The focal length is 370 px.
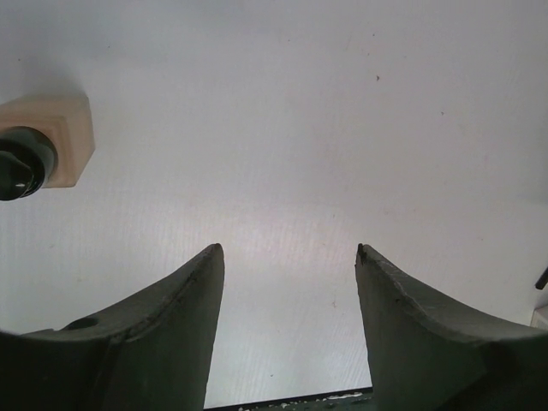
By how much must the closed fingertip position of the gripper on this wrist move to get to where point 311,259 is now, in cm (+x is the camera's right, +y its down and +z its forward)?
(2.4, 2.6, 14.9)

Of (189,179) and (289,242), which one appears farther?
(289,242)

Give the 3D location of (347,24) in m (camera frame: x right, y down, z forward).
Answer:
(0.047, -0.117, 0.235)

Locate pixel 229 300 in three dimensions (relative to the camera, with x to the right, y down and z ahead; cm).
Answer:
(-3.5, 7.5, 29.1)

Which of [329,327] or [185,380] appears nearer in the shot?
[185,380]

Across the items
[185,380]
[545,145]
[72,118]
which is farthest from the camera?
[545,145]

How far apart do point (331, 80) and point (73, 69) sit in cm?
15.4

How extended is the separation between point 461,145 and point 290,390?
27.3cm

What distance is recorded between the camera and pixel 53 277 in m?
0.24

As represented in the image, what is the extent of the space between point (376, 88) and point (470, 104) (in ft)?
0.29

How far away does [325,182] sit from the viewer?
27.5 centimetres

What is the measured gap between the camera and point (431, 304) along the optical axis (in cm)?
8.2

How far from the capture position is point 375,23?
0.24 meters

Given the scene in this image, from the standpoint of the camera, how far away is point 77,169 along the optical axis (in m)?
0.17

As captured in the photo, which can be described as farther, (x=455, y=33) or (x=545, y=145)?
(x=545, y=145)

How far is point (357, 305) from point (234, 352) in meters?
0.12

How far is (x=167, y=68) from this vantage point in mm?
216

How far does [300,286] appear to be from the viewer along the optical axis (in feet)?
1.00

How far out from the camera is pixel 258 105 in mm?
239

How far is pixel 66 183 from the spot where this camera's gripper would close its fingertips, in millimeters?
102

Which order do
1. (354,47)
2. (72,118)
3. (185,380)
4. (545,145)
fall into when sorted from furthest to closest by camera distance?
(545,145)
(354,47)
(72,118)
(185,380)

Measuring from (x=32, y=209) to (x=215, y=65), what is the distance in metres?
0.14

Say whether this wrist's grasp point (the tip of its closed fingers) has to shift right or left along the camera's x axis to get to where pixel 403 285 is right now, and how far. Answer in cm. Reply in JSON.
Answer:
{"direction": "right", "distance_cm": 2.8}

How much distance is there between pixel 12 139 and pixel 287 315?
0.783 ft

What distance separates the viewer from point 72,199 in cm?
22.9

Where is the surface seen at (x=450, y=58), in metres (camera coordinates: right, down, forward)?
(0.131, -0.109, 0.265)

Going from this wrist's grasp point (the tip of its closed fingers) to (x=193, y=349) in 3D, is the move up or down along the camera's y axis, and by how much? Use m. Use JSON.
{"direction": "down", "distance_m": 0.022}
